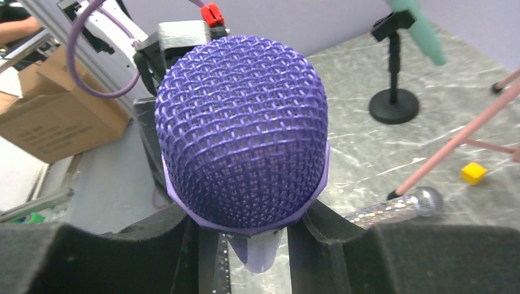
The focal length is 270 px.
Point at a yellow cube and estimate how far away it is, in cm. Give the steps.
Position in the image: (473, 171)
Edges: (467, 181), (478, 164)
Span in the image = sqrt((478 - 467)^2 + (181 - 164)^2) = 20 px
Actual span ≈ 3.4 cm
Depth = focal length * actual span / span in the image = 270 * 3.4 / 20 = 45.9 cm
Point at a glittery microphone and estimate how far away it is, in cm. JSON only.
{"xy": [243, 119], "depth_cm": 6.9}
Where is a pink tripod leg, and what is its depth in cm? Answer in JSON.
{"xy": [499, 104], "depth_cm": 33.3}
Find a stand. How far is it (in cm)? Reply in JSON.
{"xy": [394, 103], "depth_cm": 61.1}
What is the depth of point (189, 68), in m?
0.076
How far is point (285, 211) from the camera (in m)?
0.081
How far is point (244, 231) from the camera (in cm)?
8.2
